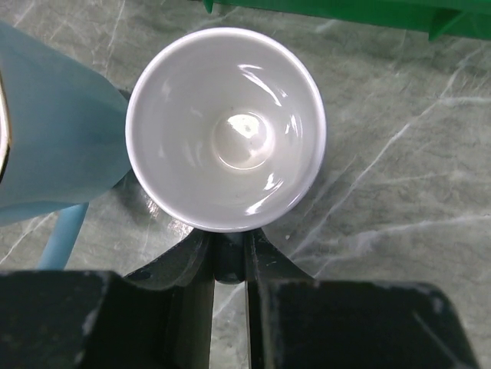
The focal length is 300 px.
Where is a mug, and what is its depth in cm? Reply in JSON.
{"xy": [64, 155], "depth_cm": 11.1}
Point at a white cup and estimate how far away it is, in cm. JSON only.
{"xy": [227, 126], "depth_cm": 14.4}
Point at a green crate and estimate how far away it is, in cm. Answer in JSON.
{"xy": [435, 21], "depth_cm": 15.6}
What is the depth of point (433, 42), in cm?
17.2
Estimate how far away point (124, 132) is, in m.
0.16
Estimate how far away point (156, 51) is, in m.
0.19
